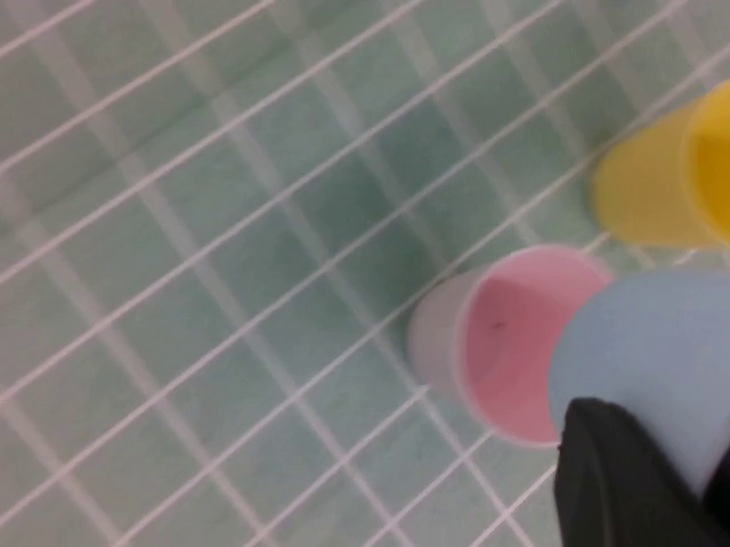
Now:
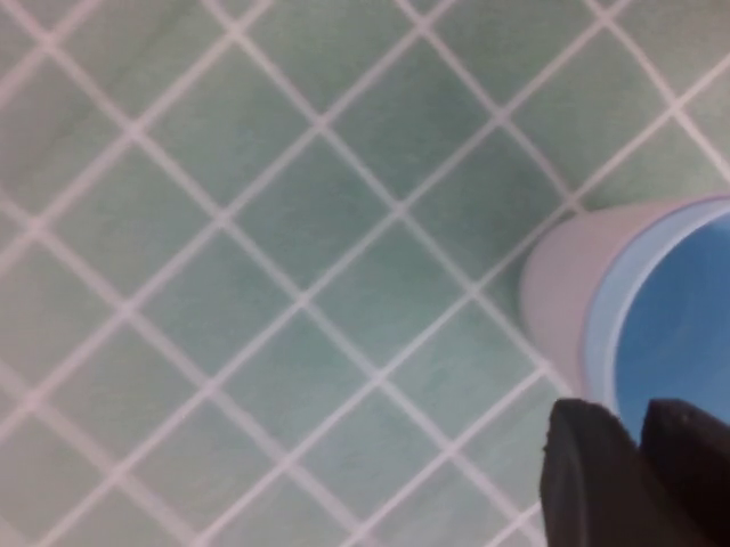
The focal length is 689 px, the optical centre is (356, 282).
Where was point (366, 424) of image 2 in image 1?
[281, 435]
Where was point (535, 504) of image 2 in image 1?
[404, 510]
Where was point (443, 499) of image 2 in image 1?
[336, 501]
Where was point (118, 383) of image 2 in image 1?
[66, 388]
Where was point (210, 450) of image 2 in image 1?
[142, 453]
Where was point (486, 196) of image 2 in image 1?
[389, 262]
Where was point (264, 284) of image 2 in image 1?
[210, 312]
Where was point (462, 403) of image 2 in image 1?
[358, 421]
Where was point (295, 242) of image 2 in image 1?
[241, 280]
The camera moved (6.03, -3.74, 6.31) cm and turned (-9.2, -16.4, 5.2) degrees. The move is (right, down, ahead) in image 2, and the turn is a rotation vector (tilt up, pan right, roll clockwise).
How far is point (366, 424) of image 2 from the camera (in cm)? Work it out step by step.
Match in image 1: (281, 435)
Lens distortion: small
With the camera's turn undone = (281, 435) rotated by (9.2, 16.4, -5.2) degrees = (489, 320)
Disparity in x = 489 - 366 = 123 px
Pixels from centre = 489 - 356 = 133 px
Depth = (focal length * move right - pixels from centre * move ahead) / disparity = (689 * 6.03 - 133 * 6.31) / 123 = (4154.67 - 839.23) / 123 = 3315.44 / 123 = 27.0 cm
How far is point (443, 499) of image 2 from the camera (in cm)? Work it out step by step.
Match in image 1: (336, 501)
Lens distortion: small
With the camera's turn undone = (336, 501) rotated by (9.2, 16.4, -5.2) degrees = (550, 381)
Disparity in y = 381 - 499 = -118 px
Pixels from centre = 381 - 282 = 99 px
Depth = (focal length * move down - pixels from centre * move ahead) / disparity = (689 * (-3.74) - 99 * 6.31) / (-118) = (-2576.86 - 624.69) / (-118) = -3201.55 / (-118) = 27.1 cm
